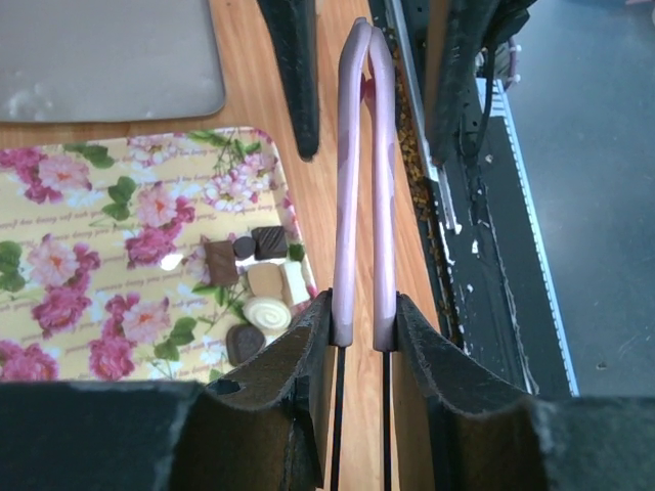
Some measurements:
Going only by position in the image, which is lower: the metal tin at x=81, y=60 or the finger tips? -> The finger tips.
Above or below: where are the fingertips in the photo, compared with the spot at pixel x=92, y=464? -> Above.
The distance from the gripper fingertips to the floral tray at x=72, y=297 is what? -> 26.9 centimetres.
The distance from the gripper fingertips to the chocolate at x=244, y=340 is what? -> 21.9 centimetres.
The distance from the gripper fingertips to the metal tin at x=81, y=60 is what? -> 35.5 centimetres.
